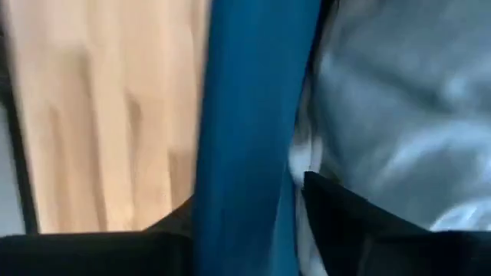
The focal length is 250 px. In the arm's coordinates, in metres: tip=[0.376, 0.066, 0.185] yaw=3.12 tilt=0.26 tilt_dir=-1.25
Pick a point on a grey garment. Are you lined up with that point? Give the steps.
Grey garment: pixel (406, 100)
Going straight down, the gripper lands at: (273, 136)
Offset right in the image: about 0.065 m
Offset up in the image: about 0.035 m
Image right, in the arm's axes = (cos(yaw), sin(yaw)) = (cos(3.12), sin(3.12)) = (-1.000, 0.022)
Image up, in the arm's axes = (-sin(yaw), cos(yaw)) = (-0.022, -1.000)
Move = offset right * image right + offset up * image up = 0.065 * (-1.000, 0.022) + 0.035 * (-0.022, -1.000) = (-0.066, -0.034) m
New position = tip + move = (0.376, 0.066) + (-0.066, -0.034) = (0.310, 0.032) m
Distance to move = sqrt((-0.066)^2 + (-0.034)^2) = 0.074 m
Lined up (within 0.02 m)? 0.074 >= 0.02, so no
